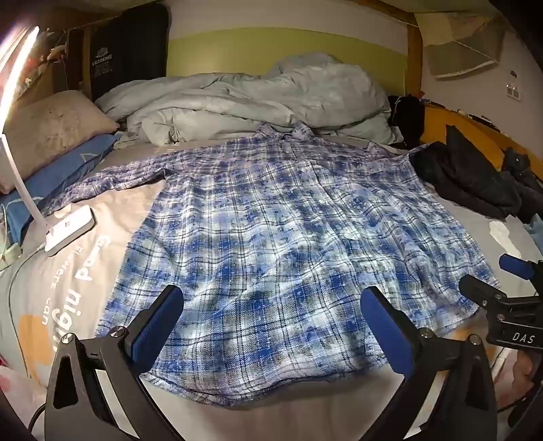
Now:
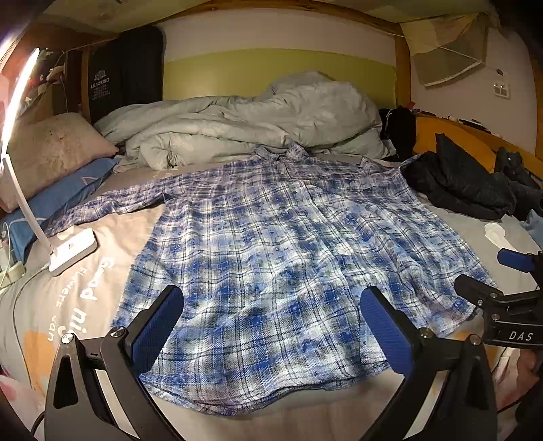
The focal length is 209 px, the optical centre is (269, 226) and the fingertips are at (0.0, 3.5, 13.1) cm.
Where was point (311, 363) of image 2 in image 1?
[315, 353]
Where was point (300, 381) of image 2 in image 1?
[303, 372]
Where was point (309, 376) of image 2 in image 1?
[313, 367]
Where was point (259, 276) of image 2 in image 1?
[262, 257]
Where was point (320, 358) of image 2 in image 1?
[325, 348]
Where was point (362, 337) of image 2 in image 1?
[367, 327]
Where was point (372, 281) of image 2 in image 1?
[379, 269]
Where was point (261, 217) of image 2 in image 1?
[265, 195]
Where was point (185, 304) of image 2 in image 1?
[183, 285]
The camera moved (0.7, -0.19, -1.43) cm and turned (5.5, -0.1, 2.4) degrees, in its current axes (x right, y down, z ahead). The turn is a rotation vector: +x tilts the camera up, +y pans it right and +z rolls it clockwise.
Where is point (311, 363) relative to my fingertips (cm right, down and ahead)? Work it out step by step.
In image 1: (315, 353)
Lens distortion: too large to triangulate
Estimated depth ≈ 15.4 cm
Right of the camera ≈ 3.7 cm
Down from the camera ≈ 12.2 cm
Offset = (right, down, depth) - fingertips = (3.7, 12.2, 15.4) - (0.0, 3.5, 13.1) = (3.7, 8.7, 2.3) cm
Between the fingers? no
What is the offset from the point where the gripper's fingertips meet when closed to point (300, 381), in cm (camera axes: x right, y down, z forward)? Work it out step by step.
In image 1: (303, 372)
Lens distortion: too large to triangulate
Estimated depth ≈ 13.7 cm
Right of the camera ≈ 2.5 cm
Down from the camera ≈ 12.9 cm
Offset = (right, down, depth) - fingertips = (2.5, 12.9, 13.7) - (0.0, 3.5, 13.1) = (2.5, 9.4, 0.6) cm
Between the fingers? no
